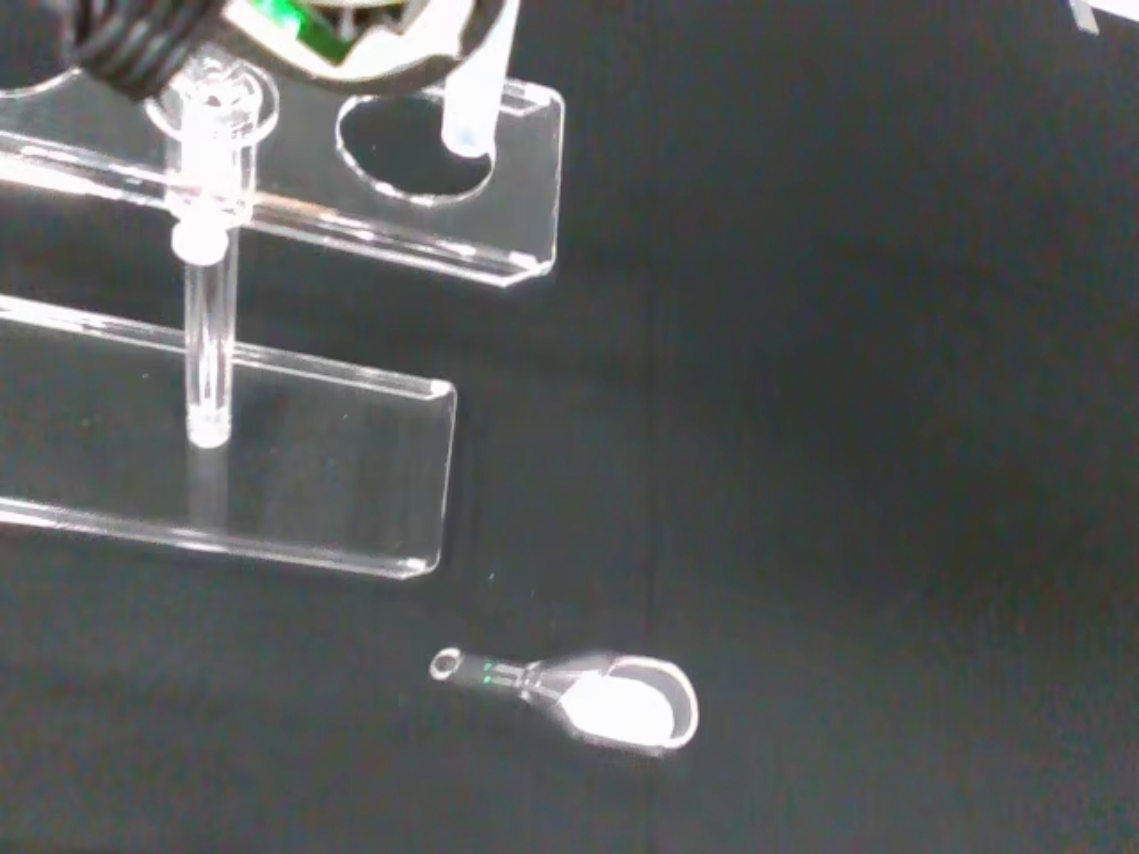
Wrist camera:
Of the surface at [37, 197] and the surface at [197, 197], the surface at [197, 197] is higher.
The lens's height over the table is 0.411 metres.
